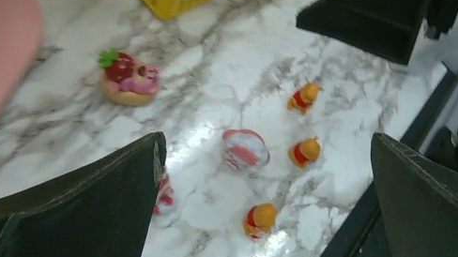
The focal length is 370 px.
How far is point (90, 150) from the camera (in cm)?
37.7
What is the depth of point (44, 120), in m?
0.37
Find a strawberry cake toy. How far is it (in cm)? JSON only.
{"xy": [128, 81], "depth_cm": 39.1}
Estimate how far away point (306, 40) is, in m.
0.59
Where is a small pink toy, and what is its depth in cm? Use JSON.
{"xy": [245, 149], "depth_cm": 39.5}
